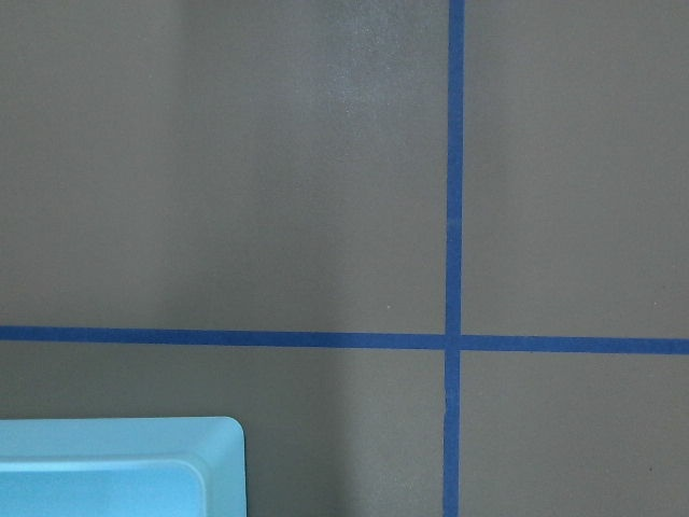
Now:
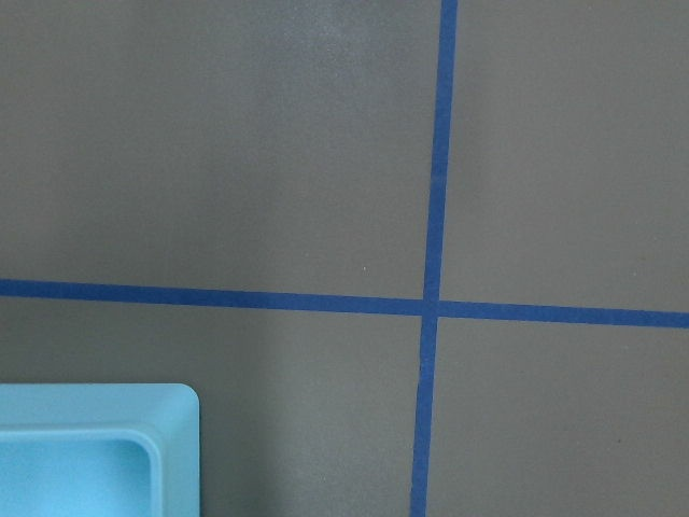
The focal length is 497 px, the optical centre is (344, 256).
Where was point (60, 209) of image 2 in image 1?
[122, 265]
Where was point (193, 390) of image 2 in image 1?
[238, 422]
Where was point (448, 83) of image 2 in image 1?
[458, 133]
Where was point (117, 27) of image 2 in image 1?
[165, 107]
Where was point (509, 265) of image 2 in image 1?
[527, 299]
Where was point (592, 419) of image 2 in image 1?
[621, 447]
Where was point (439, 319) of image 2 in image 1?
[462, 352]
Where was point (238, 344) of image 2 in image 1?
[277, 379]
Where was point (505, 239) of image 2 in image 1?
[522, 274]
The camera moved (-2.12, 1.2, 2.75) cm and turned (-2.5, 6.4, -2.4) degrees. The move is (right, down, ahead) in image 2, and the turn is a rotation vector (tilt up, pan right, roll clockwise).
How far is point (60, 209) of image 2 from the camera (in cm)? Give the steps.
In image 1: (122, 265)
Lens distortion: small
Without the rotation = (122, 265) rotated by (2.5, -6.4, 2.4) degrees = (52, 232)
Parallax in y = 232 - 209 = 23 px
Pixels from centre = 232 - 256 = -24 px
Depth = (focal length × move down - pixels from centre × move ahead) / parallax = (497 × 1.2 - (-24) × 2.75) / 23 = (596.4 - (-66)) / 23 = 662.4 / 23 = 28.8 cm
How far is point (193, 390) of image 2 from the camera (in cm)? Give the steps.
In image 1: (238, 422)
Lens distortion: small
Without the rotation = (238, 422) rotated by (2.5, -6.4, 2.4) degrees = (174, 397)
Parallax in x = 174 - 193 = -19 px
Pixels from centre = 174 - 344 = -170 px
Depth = (focal length × move right - pixels from centre × move ahead) / parallax = (497 × (-2.12) - (-170) × 2.75) / (-19) = (-1053.64 - (-467.5)) / (-19) = -586.14 / (-19) = 30.8 cm
